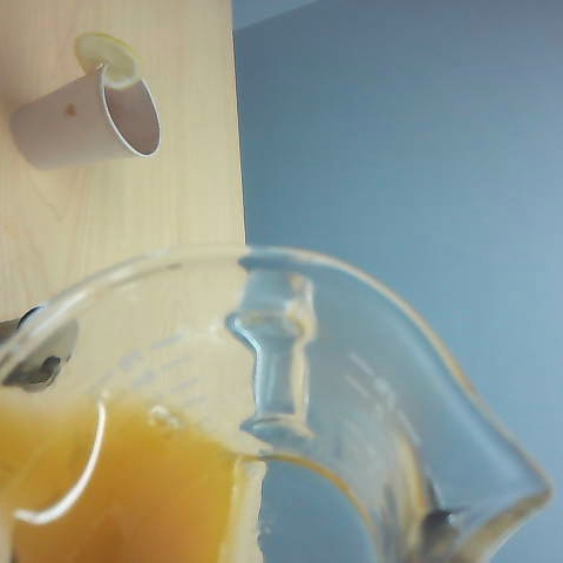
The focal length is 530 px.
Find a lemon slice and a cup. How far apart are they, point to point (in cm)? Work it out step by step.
Lemon slice: pixel (96, 49), depth ~ 38.3 cm
Cup: pixel (88, 122), depth ~ 38.9 cm
Gap across the image ~ 5.1 cm
Depth gap = 38.9 - 38.3 = 0.6 cm
Total distance = sqrt(gap across the image**2 + depth gap**2) = sqrt(5.1**2 + 0.6**2) = 5.1 cm
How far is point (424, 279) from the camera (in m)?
1.568
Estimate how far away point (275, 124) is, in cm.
197.9
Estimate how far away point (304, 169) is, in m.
1.856
